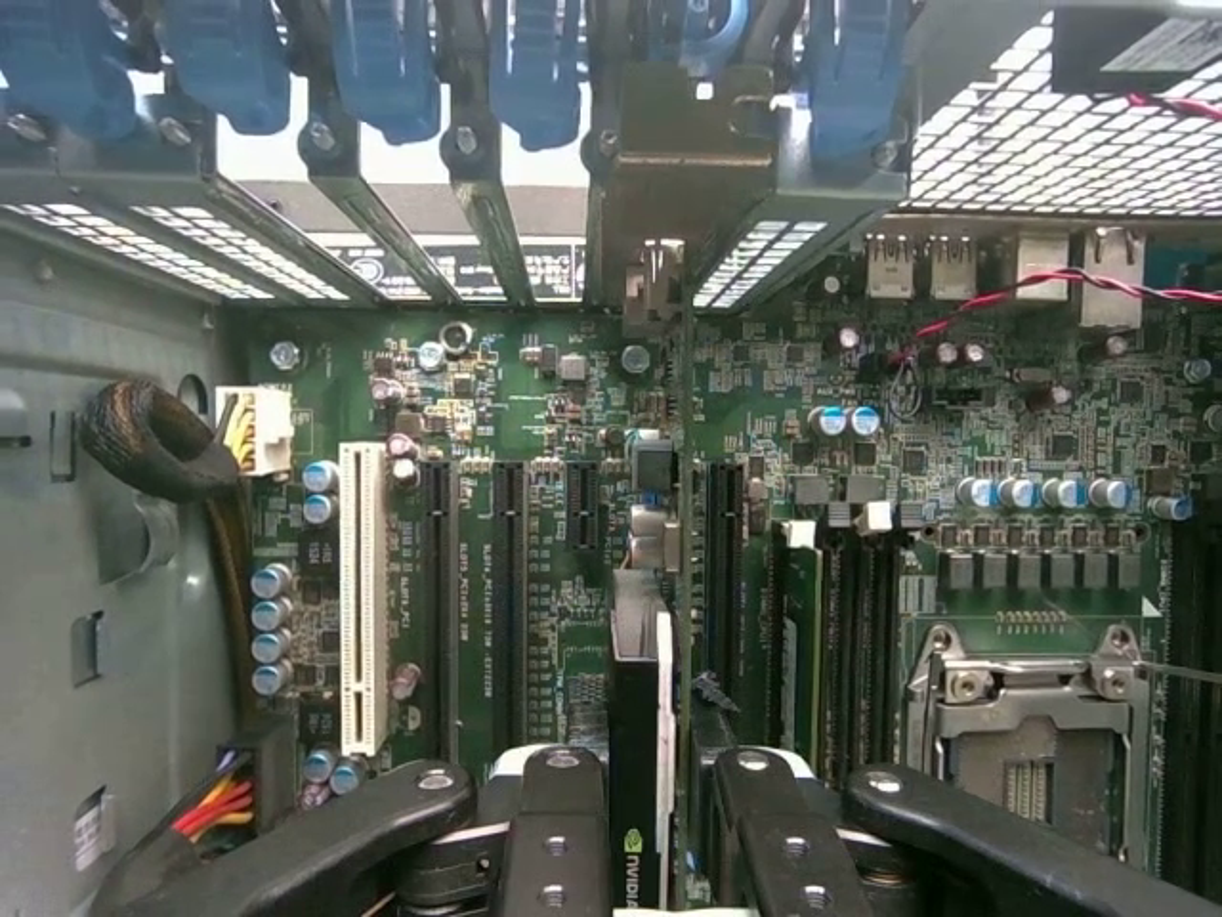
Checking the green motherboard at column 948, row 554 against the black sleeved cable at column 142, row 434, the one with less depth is the black sleeved cable.
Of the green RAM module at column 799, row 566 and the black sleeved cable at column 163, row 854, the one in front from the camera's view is the black sleeved cable.
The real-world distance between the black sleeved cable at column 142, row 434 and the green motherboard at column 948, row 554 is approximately 211 mm.
